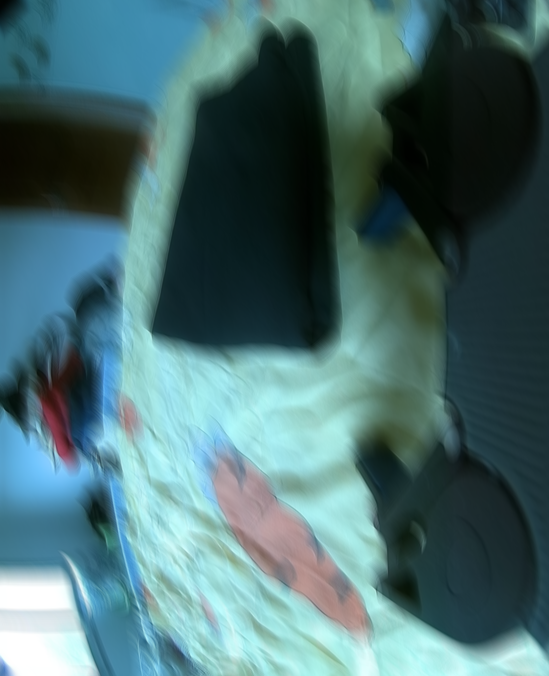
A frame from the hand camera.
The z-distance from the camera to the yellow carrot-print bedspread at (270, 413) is 20.4 cm.
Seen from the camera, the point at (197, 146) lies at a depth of 25.1 cm.
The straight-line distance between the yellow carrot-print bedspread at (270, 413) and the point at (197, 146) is 24.8 cm.
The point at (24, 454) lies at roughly 179.7 cm from the camera.
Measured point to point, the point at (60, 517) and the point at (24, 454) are 69.3 cm apart.
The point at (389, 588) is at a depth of 7.2 cm.
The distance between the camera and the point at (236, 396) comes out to 23.7 cm.
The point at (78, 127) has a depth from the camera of 171.4 cm.
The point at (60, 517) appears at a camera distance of 196.8 cm.
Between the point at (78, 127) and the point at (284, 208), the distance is 283.7 cm.
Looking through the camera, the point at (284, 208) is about 15.6 cm away.
